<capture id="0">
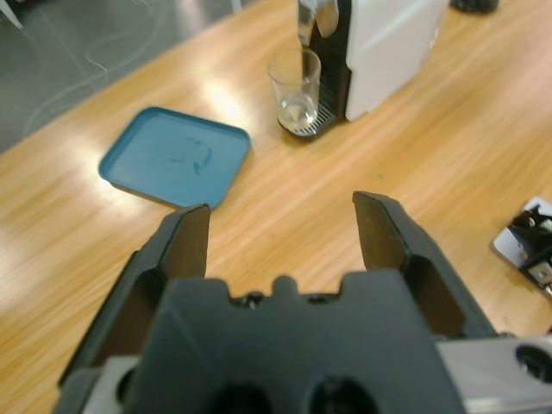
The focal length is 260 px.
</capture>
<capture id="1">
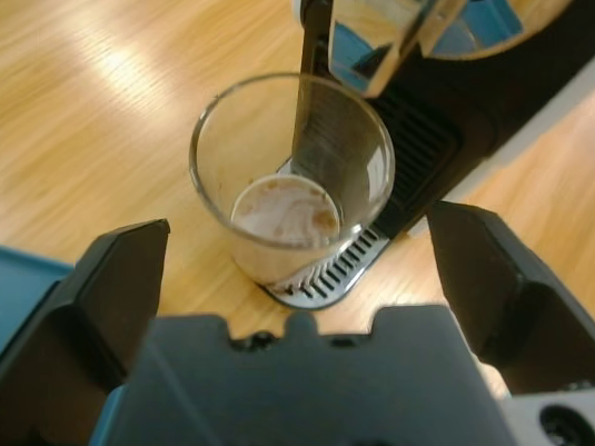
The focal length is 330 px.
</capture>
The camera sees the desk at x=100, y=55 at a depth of 0.264 m.
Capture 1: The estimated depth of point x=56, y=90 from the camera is 0.247 m.
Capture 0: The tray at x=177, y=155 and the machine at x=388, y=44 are 0.366 m apart.
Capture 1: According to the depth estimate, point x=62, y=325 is 0.069 m from the camera.
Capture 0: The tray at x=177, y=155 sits 0.446 m from the camera.
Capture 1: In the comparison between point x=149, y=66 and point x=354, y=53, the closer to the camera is point x=354, y=53.
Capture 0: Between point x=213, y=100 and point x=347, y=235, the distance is 0.362 m.
